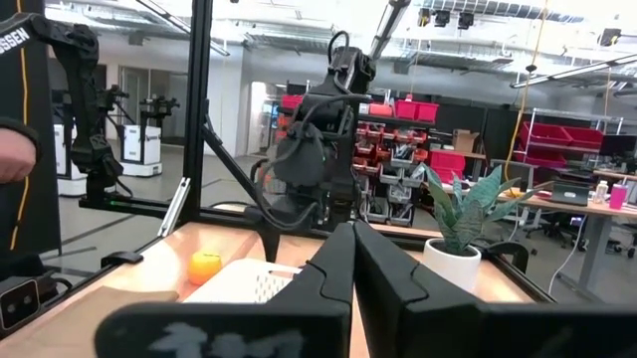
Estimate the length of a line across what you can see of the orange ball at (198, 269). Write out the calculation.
True size ≈ 5.2 cm
Opposite edges: (188, 278), (215, 255)
Apparent size = √((215 - 188)² + (278 - 255)²) = 35 px
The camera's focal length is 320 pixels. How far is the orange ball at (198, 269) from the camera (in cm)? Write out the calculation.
Distance from the camera = focal length × true size / apparent size = 320 × 5.2 / 35 = 47.5 cm
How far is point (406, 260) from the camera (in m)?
0.074
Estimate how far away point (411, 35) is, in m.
4.477
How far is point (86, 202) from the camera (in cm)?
79.0
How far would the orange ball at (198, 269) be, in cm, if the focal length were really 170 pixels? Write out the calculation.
Distance from the camera = focal length × true size / apparent size = 170 × 5.2 / 35 = 25.3 cm
